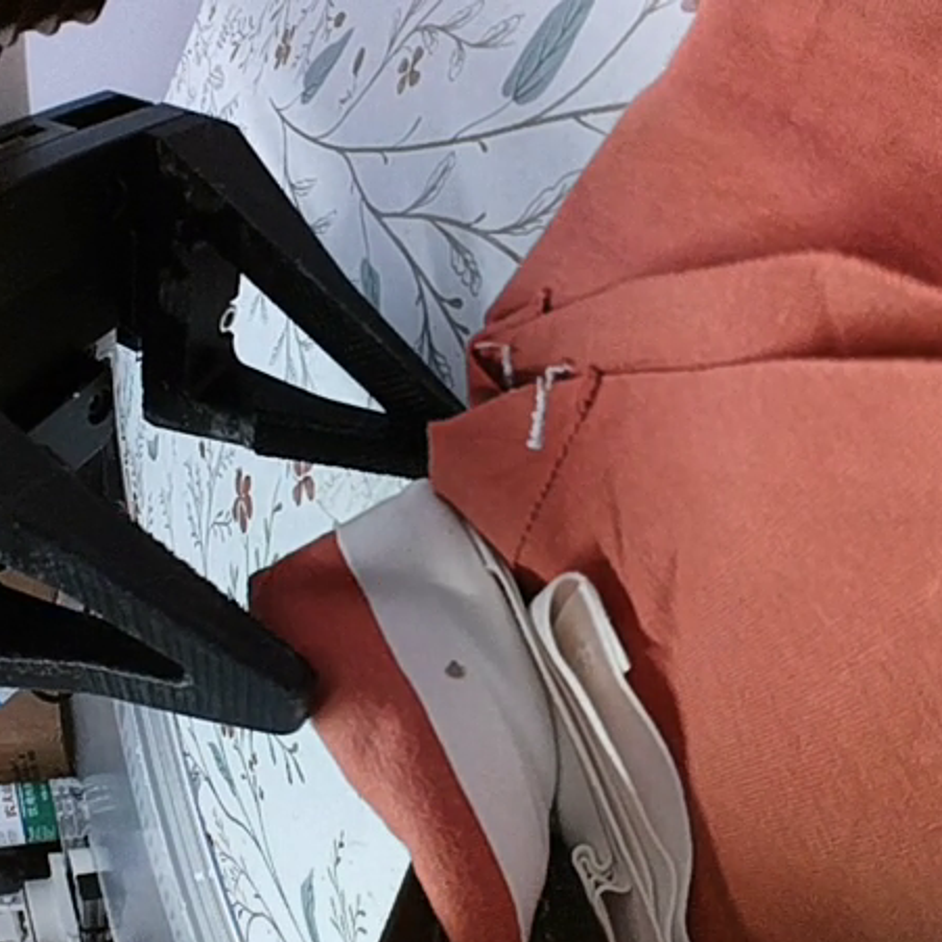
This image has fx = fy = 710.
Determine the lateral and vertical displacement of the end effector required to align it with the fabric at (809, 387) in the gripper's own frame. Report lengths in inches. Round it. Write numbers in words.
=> right one inch; up three inches
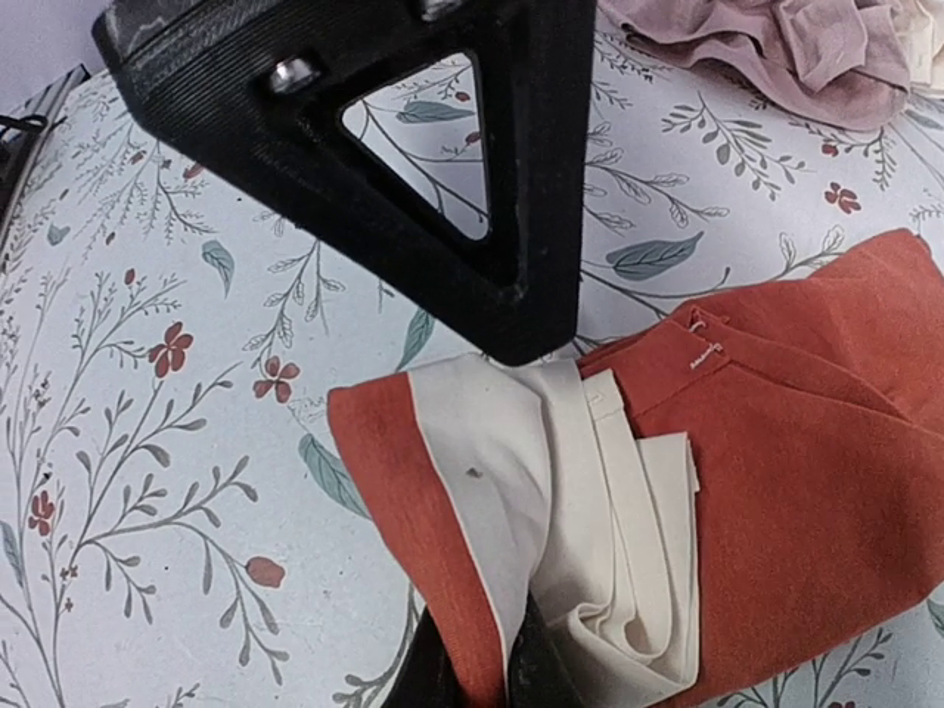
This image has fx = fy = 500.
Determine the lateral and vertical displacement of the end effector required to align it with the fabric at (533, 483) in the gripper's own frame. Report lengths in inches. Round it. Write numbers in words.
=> right zero inches; up one inch
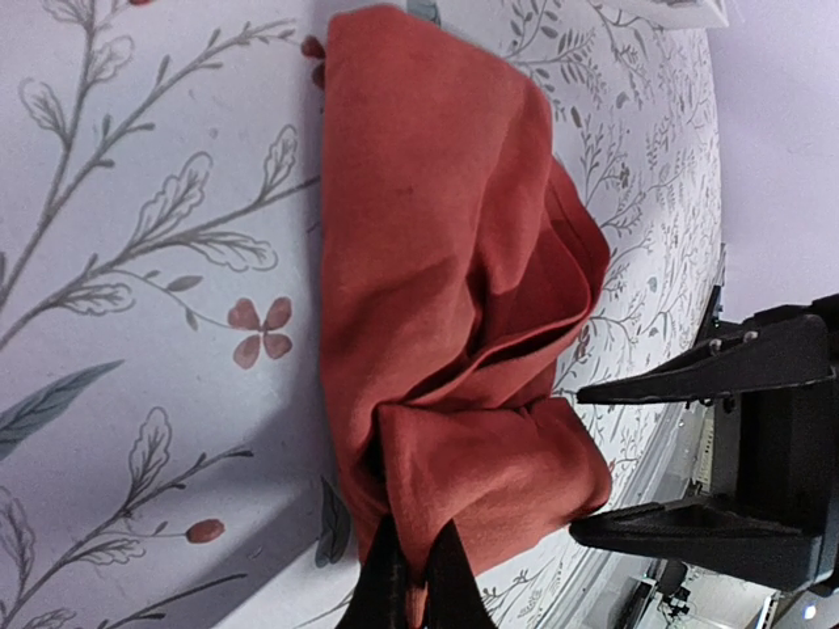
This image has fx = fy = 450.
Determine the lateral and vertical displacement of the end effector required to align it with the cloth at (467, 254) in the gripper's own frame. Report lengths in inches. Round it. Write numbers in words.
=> right zero inches; up two inches
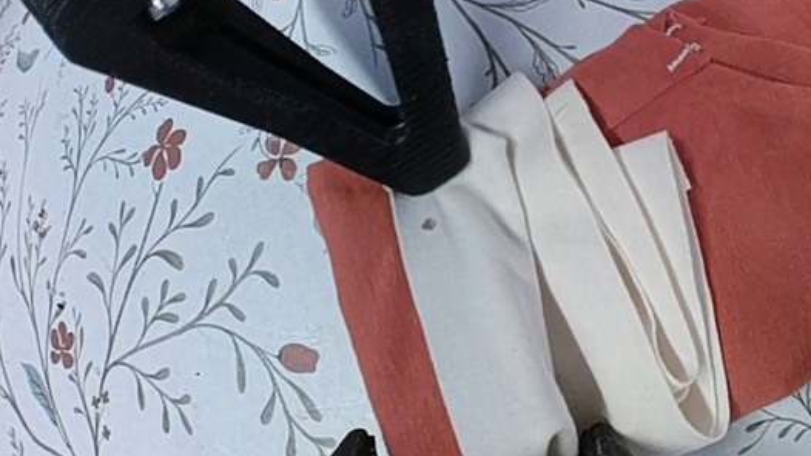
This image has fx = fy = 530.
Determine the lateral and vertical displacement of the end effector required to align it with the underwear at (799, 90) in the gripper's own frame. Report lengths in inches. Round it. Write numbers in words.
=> right three inches; up two inches
